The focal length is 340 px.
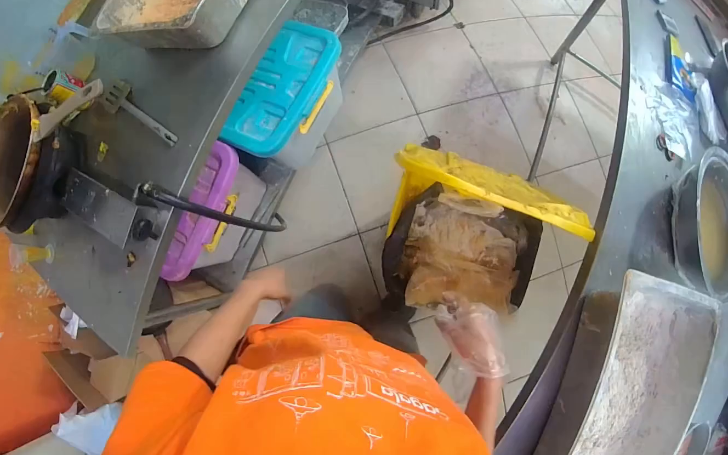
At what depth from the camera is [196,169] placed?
1.850 ft

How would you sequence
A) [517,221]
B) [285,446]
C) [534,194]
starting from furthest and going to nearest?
[517,221], [534,194], [285,446]

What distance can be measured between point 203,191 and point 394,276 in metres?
0.55

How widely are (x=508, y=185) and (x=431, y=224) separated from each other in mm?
263

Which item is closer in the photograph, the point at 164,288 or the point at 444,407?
the point at 444,407

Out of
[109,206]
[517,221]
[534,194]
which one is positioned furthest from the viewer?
[517,221]

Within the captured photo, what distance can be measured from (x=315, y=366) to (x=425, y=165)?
0.37m

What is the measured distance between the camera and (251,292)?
491mm

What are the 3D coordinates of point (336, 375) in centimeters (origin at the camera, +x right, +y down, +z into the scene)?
(-2.1, 11.9, 25.5)

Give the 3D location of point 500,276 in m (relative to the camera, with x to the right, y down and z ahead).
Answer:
(0.344, 0.112, 0.787)

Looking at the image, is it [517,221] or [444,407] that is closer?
[444,407]

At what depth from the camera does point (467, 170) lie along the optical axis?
687 millimetres

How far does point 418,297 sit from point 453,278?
0.10m

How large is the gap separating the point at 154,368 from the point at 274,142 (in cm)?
63.9

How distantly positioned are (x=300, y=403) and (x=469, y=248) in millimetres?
686

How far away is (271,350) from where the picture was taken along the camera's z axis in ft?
1.17

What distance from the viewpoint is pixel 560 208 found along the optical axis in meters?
0.50

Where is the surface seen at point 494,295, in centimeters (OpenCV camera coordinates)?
(32.0, 15.6, 76.4)

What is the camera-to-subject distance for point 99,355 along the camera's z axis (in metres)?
0.87

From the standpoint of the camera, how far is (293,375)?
9.45 inches

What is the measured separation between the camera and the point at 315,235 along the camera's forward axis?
1326 mm

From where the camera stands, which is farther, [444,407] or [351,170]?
[351,170]

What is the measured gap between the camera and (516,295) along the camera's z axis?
0.77m
